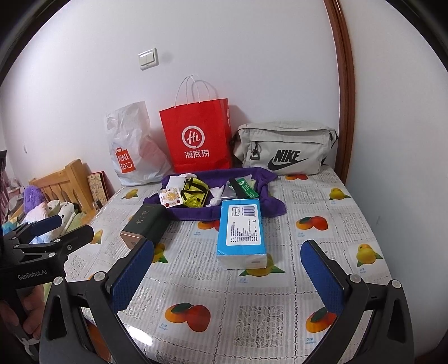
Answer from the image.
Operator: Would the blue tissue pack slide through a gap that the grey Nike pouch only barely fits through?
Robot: Yes
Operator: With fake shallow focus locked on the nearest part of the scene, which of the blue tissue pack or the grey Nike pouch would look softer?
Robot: The grey Nike pouch
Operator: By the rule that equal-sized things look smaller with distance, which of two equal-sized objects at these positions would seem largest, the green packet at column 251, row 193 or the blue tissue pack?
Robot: The blue tissue pack
